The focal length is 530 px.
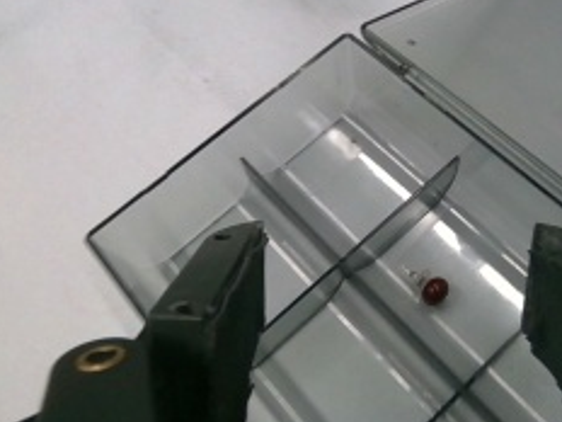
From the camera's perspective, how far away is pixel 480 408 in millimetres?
174

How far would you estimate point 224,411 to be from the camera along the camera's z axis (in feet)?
0.247

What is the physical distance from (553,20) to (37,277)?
0.855 feet

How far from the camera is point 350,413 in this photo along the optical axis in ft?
0.606

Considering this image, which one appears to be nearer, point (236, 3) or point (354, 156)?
point (354, 156)

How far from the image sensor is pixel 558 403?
16.9cm

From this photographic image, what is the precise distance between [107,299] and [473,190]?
0.514 feet

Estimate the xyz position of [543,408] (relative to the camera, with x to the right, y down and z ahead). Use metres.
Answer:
(0.090, 0.068, 0.169)

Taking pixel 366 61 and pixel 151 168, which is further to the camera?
pixel 151 168

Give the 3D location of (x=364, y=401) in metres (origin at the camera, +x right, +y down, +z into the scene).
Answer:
(0.030, 0.068, 0.185)

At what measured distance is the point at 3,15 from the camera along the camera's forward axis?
0.318 meters

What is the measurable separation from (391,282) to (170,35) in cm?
17.6

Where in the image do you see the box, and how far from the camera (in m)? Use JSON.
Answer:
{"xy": [195, 190], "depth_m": 0.206}

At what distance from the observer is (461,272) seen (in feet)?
0.641

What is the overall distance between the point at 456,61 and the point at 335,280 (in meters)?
0.121

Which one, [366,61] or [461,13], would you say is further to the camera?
[461,13]

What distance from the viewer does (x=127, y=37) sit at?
0.290 m

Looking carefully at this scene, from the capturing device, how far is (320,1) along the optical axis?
271mm
